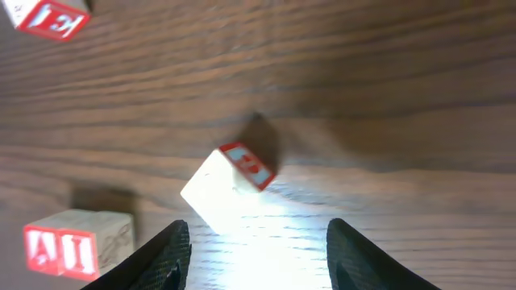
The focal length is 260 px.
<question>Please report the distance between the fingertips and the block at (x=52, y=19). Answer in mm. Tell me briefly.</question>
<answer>175 millimetres away.</answer>
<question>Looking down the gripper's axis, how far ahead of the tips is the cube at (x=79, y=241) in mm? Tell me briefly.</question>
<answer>About 42 millimetres along the axis.</answer>
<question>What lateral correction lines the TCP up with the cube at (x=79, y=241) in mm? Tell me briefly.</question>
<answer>Roughly 104 millimetres left.</answer>
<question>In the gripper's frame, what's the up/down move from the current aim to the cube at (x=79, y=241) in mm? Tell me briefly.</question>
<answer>44 millimetres down in the wrist view.</answer>
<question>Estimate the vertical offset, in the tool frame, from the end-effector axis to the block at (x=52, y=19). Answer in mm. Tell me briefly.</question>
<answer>You'd move 74 millimetres up.</answer>
